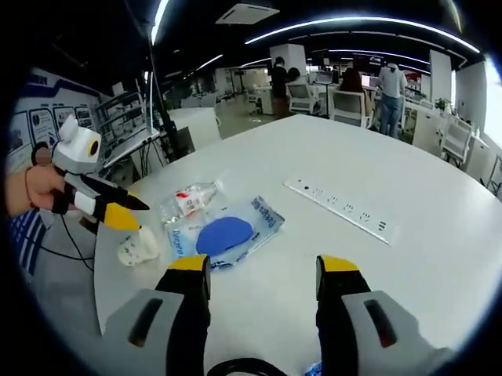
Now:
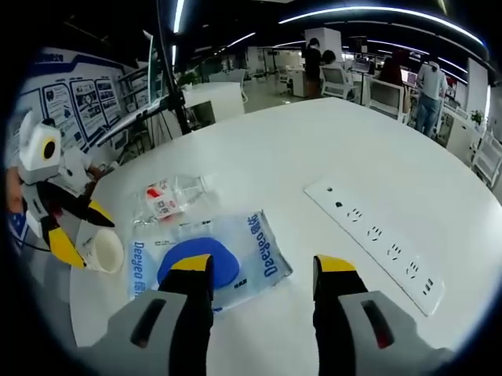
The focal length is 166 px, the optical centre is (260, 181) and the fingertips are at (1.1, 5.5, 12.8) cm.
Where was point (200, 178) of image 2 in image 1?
[214, 183]
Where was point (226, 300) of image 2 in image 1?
[249, 248]
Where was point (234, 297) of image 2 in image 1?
[253, 244]
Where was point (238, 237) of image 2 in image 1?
[248, 212]
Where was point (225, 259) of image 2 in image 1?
[243, 225]
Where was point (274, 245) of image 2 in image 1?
[271, 210]
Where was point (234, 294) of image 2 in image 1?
[253, 243]
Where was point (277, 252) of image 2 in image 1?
[274, 212]
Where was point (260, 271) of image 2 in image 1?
[266, 226]
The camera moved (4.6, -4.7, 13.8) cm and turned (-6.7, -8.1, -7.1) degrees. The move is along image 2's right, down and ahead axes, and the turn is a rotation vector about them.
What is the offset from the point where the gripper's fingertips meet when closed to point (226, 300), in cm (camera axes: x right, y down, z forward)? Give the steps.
In image 1: (249, 248)
Lens distortion: too large to triangulate
Depth by eye ≈ 13.9 cm
Right of the camera ≈ -3.6 cm
Down from the camera ≈ 12.5 cm
From the fingertips = (right, down, depth) - fingertips = (-3.6, 12.5, 13.9) - (1.1, 5.5, 12.8) = (-4.7, 7.0, 1.1) cm
Is that point where the fingertips would close? no
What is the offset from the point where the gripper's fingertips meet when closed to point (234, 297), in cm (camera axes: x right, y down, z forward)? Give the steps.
In image 1: (253, 244)
Lens distortion: too large to triangulate
Depth by eye ≈ 14.1 cm
Right of the camera ≈ -2.7 cm
Down from the camera ≈ 12.1 cm
From the fingertips = (right, down, depth) - fingertips = (-2.7, 12.1, 14.1) - (1.1, 5.5, 12.8) = (-3.8, 6.6, 1.3) cm
Is that point where the fingertips would close? no
